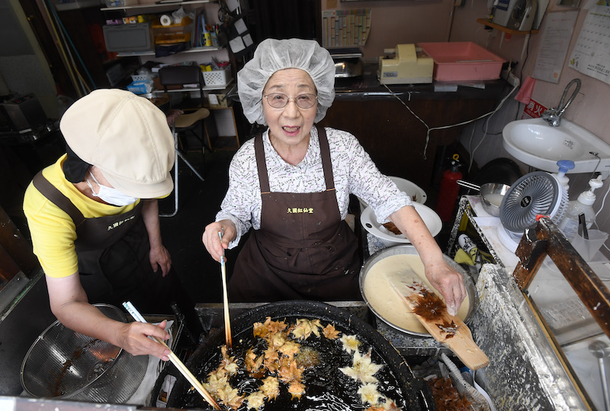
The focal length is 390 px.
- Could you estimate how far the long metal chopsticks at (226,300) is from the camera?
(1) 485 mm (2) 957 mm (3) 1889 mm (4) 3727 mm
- (2) 957 mm
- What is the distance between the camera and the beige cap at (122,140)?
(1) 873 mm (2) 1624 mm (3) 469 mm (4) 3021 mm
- (1) 873 mm
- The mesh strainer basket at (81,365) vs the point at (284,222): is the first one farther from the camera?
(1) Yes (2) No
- (2) No
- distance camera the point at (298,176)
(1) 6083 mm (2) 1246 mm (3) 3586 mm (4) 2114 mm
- (2) 1246 mm
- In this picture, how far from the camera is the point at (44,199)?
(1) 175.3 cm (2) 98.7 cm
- (2) 98.7 cm
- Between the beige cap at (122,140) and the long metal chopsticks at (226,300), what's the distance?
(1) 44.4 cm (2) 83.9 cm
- (1) 44.4 cm
